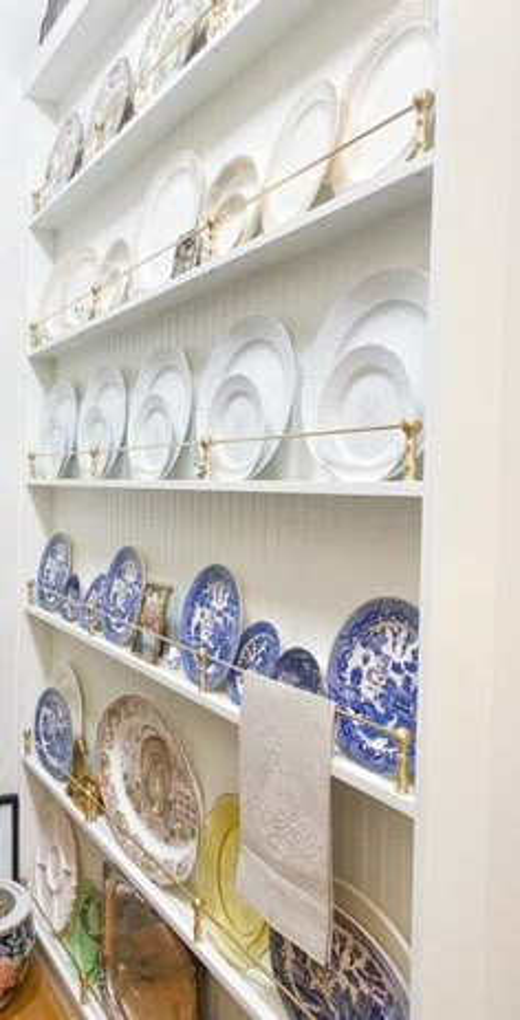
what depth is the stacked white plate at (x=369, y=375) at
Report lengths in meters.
1.68 meters

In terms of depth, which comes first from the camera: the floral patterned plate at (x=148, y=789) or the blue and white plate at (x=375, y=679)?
the blue and white plate

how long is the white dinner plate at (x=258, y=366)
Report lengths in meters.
0.26 meters

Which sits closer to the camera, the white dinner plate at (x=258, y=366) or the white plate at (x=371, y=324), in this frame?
the white plate

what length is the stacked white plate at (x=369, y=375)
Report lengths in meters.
0.31 meters

